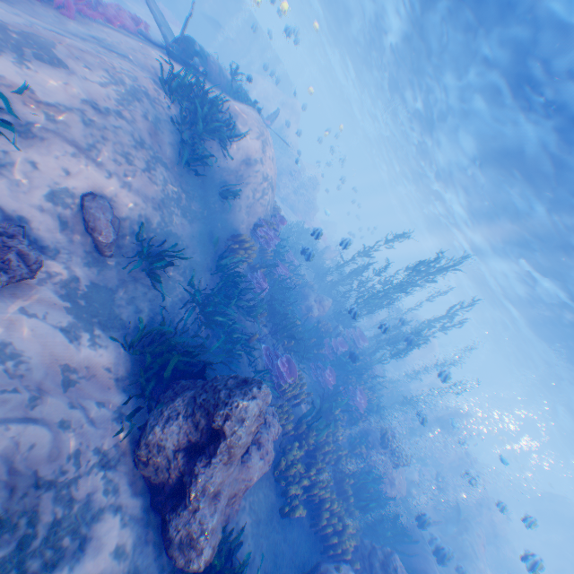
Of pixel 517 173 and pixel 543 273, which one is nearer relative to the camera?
pixel 517 173

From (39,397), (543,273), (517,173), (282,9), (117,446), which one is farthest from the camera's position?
(543,273)

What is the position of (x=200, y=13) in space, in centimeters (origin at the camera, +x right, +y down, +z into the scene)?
(-765, -2415, 2538)

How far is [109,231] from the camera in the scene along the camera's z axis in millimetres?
5871

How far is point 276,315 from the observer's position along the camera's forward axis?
1209 cm

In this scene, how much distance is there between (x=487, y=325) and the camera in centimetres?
4222

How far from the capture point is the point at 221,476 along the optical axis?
459 cm

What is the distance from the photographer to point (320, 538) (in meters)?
7.73

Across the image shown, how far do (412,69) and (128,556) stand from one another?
25.4 metres

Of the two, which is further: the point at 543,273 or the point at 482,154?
the point at 543,273

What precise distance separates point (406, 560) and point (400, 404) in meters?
8.09

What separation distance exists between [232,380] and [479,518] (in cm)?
2469

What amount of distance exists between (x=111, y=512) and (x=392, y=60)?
2767 centimetres

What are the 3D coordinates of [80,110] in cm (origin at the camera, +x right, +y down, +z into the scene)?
(-427, -364, 592)

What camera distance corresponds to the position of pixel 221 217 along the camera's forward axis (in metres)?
10.3

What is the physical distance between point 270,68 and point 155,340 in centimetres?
3709

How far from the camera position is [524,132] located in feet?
40.6

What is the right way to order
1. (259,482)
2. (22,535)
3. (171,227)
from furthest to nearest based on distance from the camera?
(171,227), (259,482), (22,535)

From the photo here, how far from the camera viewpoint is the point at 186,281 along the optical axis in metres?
8.12

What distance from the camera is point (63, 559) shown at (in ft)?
10.5

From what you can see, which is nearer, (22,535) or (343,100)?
(22,535)

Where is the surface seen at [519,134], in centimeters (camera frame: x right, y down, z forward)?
(1030, -676, 1270)

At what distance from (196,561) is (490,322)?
45949 millimetres
